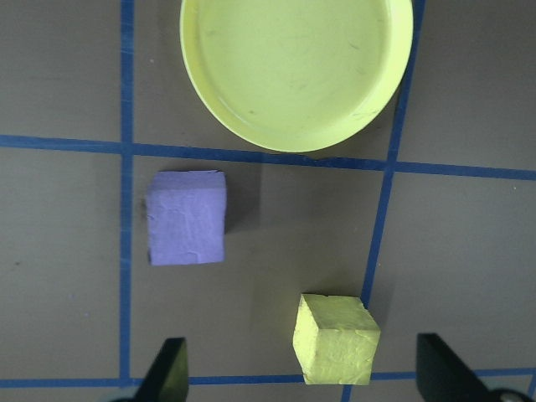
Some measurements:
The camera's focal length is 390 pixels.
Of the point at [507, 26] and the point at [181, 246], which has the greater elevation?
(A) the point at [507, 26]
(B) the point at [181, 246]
(B)
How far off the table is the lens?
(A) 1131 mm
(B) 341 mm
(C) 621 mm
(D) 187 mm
(B)
